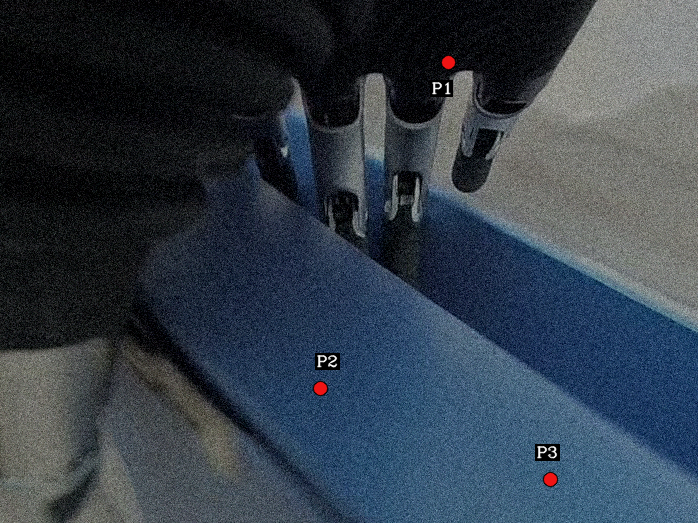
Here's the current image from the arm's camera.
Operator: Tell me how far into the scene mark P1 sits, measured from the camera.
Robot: 8.6 cm.
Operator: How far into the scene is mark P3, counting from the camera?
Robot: 6.9 cm.
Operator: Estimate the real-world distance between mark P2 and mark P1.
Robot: 6.8 cm.
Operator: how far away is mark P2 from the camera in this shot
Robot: 7.4 cm.
